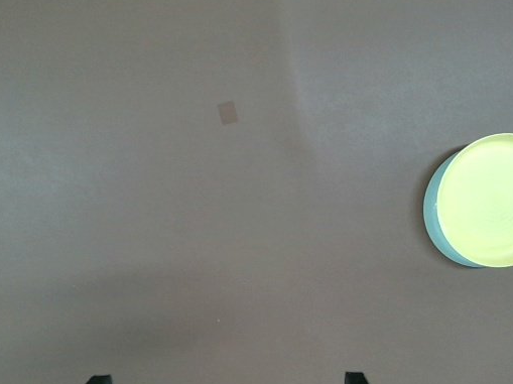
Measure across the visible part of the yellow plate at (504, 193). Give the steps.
Real size ≈ 18.6 cm
Edges: (503, 134), (503, 266)
Size in the image = 266 - 134 = 132 px
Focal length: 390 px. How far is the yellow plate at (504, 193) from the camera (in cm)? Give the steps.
Distance from the camera = focal length · real size / size in the image = 390 · 18.6 / 132 = 55.0 cm
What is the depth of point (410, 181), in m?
0.566
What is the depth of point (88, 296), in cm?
58.7
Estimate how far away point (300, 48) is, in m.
0.543
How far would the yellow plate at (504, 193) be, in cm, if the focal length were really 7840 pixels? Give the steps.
Distance from the camera = focal length · real size / size in the image = 7840 · 18.6 / 132 = 1104.7 cm
